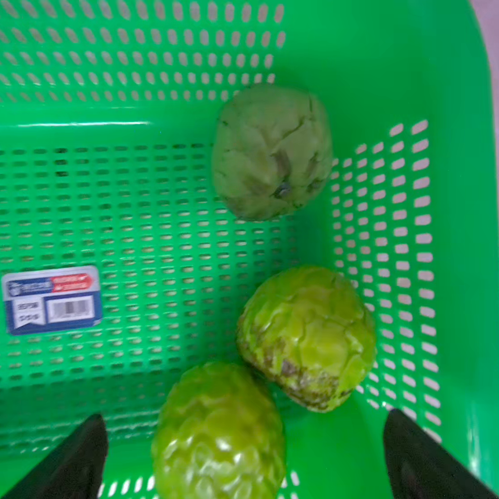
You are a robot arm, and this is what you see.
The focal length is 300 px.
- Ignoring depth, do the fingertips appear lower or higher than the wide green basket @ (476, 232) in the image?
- Lower
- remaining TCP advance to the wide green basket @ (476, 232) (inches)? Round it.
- ~2 inches
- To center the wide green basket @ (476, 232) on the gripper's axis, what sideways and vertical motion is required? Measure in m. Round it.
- Right 0.09 meters, up 0.05 meters
